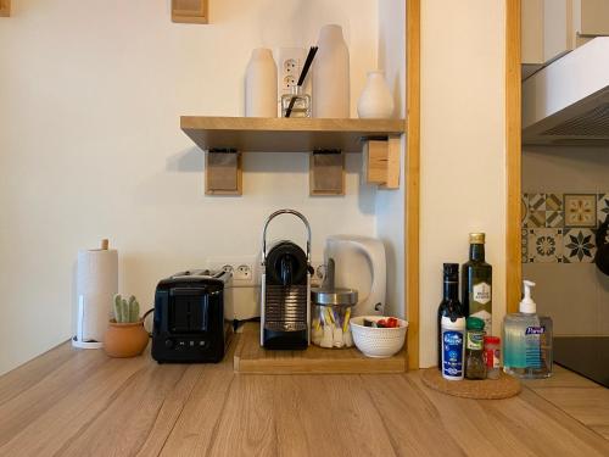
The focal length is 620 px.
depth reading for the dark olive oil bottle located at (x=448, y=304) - 1.25 metres.
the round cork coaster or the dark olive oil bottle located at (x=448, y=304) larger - The dark olive oil bottle.
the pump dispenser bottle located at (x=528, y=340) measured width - 0.10 metres.
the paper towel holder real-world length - 0.26 metres.
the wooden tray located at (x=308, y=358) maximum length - 0.36 metres.
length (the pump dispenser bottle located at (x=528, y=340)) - 0.20 metres.
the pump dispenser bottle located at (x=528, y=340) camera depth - 1.25 metres.
